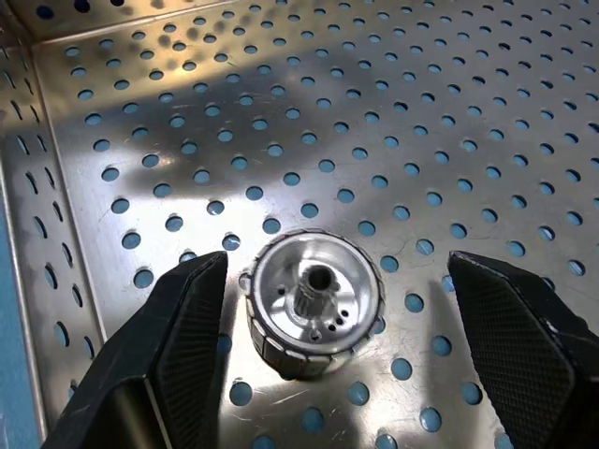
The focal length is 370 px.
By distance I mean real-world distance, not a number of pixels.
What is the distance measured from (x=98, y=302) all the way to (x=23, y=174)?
0.162 feet

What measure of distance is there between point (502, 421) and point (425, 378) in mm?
32

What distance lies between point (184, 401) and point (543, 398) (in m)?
0.07

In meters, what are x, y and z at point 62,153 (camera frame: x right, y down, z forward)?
(-0.091, -0.028, 0.143)

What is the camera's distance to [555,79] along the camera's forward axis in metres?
0.18

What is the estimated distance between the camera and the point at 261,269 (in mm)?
97

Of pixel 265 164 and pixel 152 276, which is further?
pixel 265 164

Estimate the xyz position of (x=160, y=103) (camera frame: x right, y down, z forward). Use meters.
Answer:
(-0.058, -0.053, 0.160)

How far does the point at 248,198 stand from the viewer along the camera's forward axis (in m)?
0.14

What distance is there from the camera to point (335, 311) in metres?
0.09

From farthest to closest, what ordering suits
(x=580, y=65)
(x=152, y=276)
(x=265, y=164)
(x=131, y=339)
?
1. (x=580, y=65)
2. (x=265, y=164)
3. (x=152, y=276)
4. (x=131, y=339)

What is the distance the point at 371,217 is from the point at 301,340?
0.06 meters

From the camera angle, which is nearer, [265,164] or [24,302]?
[24,302]

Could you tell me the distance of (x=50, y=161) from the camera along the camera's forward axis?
13.7 cm

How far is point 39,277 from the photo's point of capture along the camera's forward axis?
104 millimetres

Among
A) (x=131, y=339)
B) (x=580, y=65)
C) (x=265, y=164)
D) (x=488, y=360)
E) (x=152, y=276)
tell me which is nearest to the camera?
(x=131, y=339)

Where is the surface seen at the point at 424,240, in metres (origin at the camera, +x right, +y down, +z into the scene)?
(0.047, 0.006, 0.134)

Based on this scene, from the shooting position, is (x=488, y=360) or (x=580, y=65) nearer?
(x=488, y=360)

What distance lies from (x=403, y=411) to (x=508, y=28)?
20.8 cm

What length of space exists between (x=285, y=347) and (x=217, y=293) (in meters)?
0.02

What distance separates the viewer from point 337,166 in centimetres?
14.8

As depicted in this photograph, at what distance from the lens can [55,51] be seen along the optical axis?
17.0 cm

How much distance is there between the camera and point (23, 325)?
94mm
